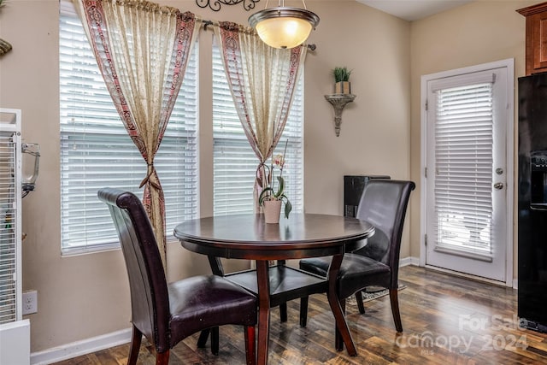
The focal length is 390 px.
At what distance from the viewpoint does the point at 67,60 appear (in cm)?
234

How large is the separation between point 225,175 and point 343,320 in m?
1.40

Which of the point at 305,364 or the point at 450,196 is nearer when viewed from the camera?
the point at 305,364

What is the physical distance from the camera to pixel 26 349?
182cm

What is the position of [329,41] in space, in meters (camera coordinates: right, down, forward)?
(0.53, -1.34, 3.66)

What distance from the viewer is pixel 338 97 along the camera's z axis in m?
3.60

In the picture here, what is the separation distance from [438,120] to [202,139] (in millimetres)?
2672

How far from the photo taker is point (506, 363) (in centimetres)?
218

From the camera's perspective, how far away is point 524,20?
346cm

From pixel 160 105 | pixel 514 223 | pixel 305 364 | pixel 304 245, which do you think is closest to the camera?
pixel 304 245

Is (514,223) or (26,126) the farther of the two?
(514,223)

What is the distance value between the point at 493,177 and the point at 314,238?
2.65 metres

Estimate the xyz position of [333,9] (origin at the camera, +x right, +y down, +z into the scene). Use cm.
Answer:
(57, -164, 368)

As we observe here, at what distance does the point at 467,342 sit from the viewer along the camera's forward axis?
2.45m

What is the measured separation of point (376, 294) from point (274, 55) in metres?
2.22

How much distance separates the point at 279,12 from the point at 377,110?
7.59 feet

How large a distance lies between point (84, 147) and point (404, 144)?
3367mm

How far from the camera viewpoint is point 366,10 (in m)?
3.98

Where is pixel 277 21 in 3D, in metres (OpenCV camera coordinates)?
(0.02, -0.89, 2.13)

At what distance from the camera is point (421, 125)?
434 cm

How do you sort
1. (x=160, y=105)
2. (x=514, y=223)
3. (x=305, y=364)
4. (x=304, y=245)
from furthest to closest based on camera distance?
(x=514, y=223) → (x=160, y=105) → (x=305, y=364) → (x=304, y=245)

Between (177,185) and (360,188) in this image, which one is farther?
(360,188)

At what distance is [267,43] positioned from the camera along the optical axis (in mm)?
2262
